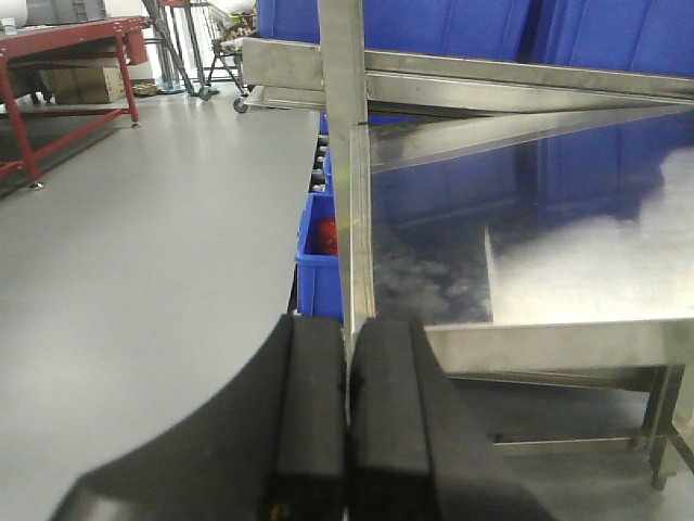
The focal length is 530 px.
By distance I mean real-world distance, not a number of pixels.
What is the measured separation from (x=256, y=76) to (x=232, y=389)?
2.476 ft

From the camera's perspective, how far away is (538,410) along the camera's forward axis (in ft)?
4.723

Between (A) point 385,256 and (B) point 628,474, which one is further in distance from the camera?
(B) point 628,474

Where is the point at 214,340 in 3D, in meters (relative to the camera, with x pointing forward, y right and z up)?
(1.333, -0.301, -0.255)

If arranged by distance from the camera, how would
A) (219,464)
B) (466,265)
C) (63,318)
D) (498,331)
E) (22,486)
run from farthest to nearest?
1. (63,318)
2. (22,486)
3. (466,265)
4. (498,331)
5. (219,464)

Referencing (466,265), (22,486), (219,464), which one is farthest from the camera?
(22,486)

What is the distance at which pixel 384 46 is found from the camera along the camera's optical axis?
0.852 m

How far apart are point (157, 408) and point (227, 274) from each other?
58.6cm

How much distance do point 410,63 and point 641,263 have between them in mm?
494

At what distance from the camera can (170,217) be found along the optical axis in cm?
212.7

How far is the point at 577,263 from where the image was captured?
1.282 ft

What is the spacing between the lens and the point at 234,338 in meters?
1.355

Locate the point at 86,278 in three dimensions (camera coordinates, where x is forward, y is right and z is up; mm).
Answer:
(1687, -778, -129)

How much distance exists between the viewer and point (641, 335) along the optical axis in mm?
317

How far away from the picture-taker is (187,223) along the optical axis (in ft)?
6.781

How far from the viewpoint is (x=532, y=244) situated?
0.420 m

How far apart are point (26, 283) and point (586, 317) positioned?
1.765 m

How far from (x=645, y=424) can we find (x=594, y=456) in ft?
0.549

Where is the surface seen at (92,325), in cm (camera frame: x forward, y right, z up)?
(143.3, -64.4, -23.3)

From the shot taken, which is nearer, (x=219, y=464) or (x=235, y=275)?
(x=219, y=464)

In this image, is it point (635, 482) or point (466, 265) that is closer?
point (466, 265)

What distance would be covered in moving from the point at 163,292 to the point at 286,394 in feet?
5.142

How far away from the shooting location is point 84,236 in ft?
6.582
